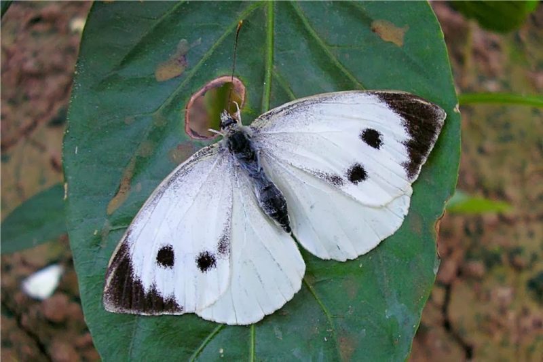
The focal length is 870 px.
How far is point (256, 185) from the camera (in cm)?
13.9
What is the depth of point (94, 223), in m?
0.13
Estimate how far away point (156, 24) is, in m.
0.14
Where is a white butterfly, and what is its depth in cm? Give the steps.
Position in the image: (272, 202)
Opposite edges: (104, 303), (440, 110)
Apparent span = sqrt((440 - 104)**2 + (303 - 110)**2) = 387 px
True span ~ 6.0 cm
Distance from the camera = focal length * true span / apparent span = 870 * 6.0 / 387 = 13.5 cm
